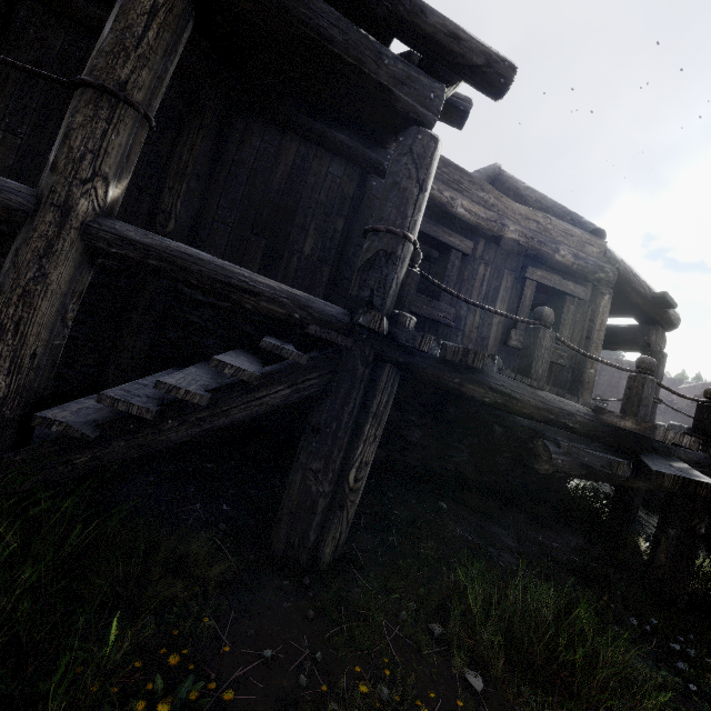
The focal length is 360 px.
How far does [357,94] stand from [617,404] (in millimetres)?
33921

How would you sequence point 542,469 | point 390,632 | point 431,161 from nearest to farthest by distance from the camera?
point 390,632
point 431,161
point 542,469

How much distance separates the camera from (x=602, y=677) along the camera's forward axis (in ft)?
8.02

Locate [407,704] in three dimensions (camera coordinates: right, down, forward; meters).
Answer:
(0.29, 1.96, 2.00)

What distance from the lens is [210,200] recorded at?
467cm

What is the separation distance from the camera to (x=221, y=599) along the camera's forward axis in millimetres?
2377

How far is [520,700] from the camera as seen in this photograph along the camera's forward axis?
2.24 meters

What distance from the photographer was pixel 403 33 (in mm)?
3002

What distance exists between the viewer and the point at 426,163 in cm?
315

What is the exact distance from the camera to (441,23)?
296 cm

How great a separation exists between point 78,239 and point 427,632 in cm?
367

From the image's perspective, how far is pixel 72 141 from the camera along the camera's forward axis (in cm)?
236

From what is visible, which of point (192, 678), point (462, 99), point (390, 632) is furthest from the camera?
point (462, 99)

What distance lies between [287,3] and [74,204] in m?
2.17

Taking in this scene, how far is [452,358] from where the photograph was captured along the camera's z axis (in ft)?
9.57

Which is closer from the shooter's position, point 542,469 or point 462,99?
point 542,469

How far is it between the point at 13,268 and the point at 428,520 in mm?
4590

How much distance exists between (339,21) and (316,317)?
237 centimetres

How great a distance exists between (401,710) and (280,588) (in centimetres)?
109

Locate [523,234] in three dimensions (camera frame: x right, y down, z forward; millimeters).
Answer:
(2824, -2022, 5965)

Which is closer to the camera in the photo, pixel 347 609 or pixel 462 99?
pixel 347 609

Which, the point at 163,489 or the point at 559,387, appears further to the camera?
the point at 559,387

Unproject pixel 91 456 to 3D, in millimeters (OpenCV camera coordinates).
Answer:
(-1863, 710, 2510)
